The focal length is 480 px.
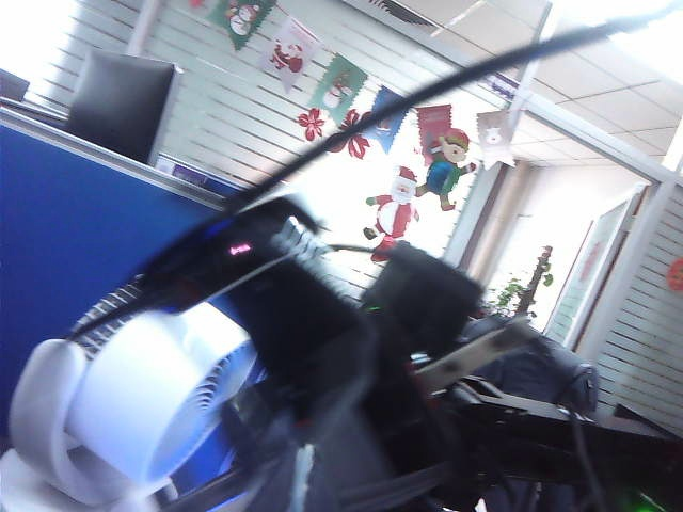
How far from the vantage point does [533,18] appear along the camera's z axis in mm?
2401

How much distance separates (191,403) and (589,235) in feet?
7.832

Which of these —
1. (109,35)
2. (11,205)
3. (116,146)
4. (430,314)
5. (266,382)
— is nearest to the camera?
(266,382)

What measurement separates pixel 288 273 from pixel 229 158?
1630 mm

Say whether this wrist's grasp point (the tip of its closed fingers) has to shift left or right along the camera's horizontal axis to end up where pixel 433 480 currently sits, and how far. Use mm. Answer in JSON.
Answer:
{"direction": "right", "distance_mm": 37}

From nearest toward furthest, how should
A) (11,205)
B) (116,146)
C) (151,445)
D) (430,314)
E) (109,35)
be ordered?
(430,314) → (151,445) → (11,205) → (116,146) → (109,35)

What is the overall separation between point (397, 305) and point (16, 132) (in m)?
0.536

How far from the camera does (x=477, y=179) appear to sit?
1.902 metres

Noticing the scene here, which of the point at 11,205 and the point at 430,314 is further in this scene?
the point at 11,205

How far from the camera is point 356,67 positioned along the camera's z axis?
5.760 ft

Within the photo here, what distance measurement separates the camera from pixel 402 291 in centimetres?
27.5

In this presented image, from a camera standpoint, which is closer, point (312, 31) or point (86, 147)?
point (86, 147)

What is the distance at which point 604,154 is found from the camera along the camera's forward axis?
79.64 inches

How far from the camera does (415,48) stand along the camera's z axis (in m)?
1.787

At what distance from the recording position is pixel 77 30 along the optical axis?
1546 mm

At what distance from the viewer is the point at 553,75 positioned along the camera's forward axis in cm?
293.5

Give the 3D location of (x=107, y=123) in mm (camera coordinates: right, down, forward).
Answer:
(-363, -200, 727)

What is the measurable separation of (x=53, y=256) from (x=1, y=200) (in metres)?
0.086

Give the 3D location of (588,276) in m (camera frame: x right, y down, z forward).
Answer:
(1.129, 0.093, 2.310)

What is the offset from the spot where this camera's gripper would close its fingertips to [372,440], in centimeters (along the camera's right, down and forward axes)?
(1.7, 2.6, 7.6)

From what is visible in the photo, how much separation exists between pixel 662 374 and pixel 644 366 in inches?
4.35

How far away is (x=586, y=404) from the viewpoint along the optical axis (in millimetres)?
1192

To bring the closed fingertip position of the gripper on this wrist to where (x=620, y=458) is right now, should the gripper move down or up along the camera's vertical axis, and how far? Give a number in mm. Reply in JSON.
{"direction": "down", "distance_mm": 98}

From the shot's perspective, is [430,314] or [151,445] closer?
[430,314]

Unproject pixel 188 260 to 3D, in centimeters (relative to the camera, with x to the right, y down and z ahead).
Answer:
(-6.4, 0.1, 19.2)

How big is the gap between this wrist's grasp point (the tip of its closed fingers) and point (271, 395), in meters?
0.095

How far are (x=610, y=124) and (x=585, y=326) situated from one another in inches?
60.97
